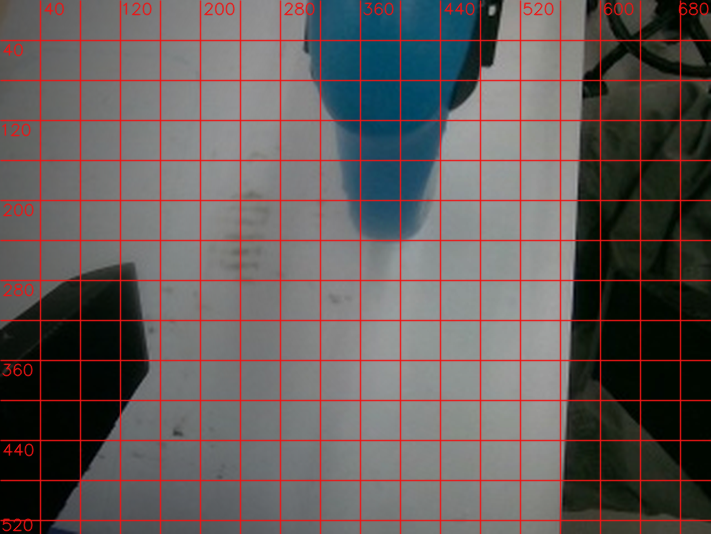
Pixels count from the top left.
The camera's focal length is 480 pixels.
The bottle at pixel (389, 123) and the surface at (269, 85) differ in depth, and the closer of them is the bottle at pixel (389, 123).
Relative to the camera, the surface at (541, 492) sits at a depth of 12 inches.
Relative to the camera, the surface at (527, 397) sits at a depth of 13 inches.
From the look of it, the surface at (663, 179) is 18 inches from the camera.
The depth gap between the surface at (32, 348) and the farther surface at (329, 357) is 11 inches.
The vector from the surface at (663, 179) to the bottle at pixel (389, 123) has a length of 16 inches.
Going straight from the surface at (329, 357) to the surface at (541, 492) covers 6 inches.
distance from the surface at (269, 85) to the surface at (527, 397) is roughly 12 inches
